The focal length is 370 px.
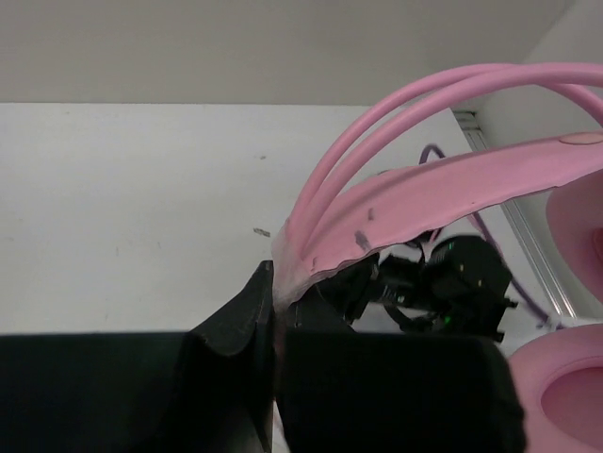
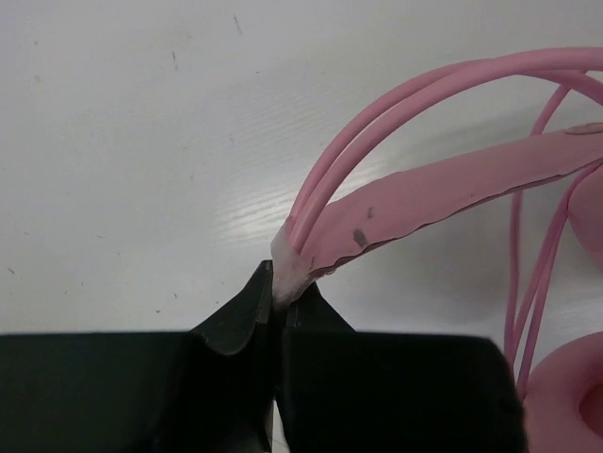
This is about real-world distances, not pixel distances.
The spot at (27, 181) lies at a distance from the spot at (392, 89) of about 365 millimeters.
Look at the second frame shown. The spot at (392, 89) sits 271 millimeters from the camera.
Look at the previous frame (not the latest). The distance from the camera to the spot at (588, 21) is 715 millimeters.
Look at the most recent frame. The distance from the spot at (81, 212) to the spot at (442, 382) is 402 millimeters.
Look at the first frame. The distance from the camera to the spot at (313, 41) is 689 millimeters.
